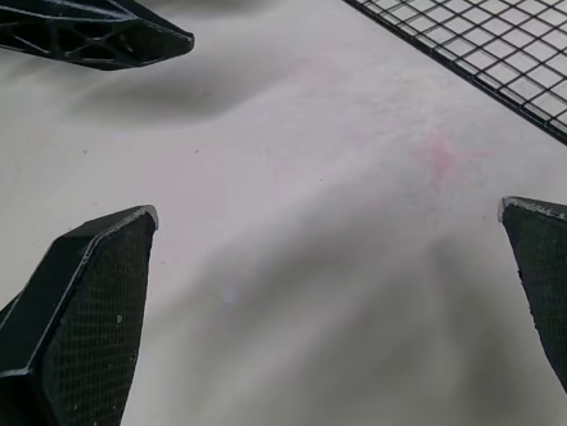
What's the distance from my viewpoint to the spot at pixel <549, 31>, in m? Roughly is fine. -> Roughly 0.22 m.
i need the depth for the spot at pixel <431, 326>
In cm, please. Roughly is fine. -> About 15 cm from the camera.
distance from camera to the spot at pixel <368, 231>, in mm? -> Roughly 171 mm from the viewpoint.
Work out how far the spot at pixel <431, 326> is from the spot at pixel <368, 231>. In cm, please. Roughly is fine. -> Looks like 4 cm.
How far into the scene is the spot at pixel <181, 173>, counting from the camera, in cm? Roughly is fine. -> It's about 20 cm away.
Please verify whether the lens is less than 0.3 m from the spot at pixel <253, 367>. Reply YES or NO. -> YES.
